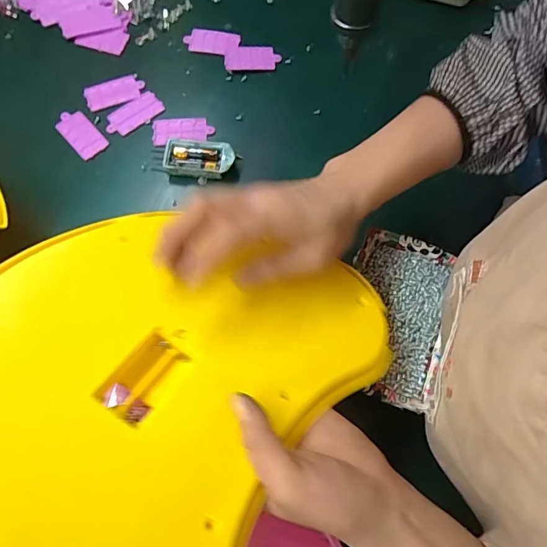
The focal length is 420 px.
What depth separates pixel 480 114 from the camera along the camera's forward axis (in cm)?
33.1

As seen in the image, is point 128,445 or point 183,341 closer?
point 128,445

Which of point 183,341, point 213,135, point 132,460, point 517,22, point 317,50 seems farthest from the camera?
point 317,50

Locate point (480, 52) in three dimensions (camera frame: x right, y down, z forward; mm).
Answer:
(158, -169, 330)

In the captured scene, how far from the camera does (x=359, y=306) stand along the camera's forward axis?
33.6 cm

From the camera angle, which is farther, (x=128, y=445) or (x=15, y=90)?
(x=15, y=90)

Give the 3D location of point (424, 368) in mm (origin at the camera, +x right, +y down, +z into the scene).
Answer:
(131, 83, 367)

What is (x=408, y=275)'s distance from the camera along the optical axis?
0.392 meters

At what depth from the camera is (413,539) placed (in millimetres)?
245

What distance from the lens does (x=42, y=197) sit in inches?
18.48

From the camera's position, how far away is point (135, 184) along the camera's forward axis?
468 millimetres

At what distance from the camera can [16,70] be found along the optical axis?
51.6 centimetres

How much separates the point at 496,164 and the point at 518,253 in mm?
172

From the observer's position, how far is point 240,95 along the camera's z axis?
50.6cm

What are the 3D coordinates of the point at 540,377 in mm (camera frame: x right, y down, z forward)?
(121, 47, 192)

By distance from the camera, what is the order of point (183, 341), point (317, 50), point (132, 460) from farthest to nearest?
point (317, 50) → point (183, 341) → point (132, 460)

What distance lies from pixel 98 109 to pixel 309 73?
0.259 m

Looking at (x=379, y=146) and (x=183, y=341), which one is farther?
(x=379, y=146)

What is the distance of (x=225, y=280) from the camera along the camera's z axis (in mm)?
293

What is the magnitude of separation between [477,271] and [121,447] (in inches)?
9.71

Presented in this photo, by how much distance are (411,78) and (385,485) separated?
1.607 ft

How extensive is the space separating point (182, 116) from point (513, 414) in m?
0.442

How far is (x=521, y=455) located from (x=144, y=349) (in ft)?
0.702
